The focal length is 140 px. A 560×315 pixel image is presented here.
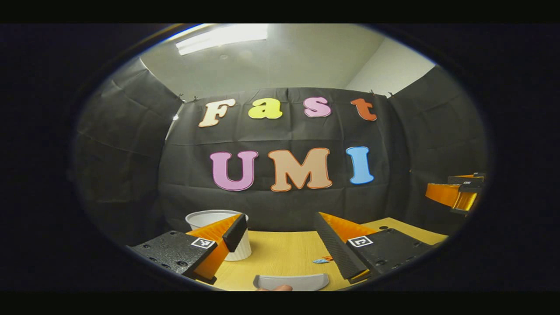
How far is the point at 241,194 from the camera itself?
1.977ft

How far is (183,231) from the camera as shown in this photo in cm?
60.3

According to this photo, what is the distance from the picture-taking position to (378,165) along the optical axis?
0.592m

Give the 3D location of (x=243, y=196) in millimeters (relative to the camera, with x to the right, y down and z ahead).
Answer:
(-161, 187, 601)

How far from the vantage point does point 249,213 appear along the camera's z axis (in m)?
0.594

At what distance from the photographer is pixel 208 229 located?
0.290 feet

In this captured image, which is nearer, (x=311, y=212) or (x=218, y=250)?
(x=218, y=250)

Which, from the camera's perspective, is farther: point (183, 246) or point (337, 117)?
point (337, 117)

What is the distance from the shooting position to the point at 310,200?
0.590 metres

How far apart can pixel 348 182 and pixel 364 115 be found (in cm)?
43.1

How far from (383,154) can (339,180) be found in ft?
1.023

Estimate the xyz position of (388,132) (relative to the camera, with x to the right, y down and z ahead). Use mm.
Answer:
(614, -179, 595)

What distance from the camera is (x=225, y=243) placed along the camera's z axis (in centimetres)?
8.0

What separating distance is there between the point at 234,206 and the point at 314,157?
448mm

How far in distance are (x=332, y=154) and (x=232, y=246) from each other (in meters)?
0.603

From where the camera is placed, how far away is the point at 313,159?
0.606 metres

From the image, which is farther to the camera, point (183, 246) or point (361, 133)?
point (361, 133)
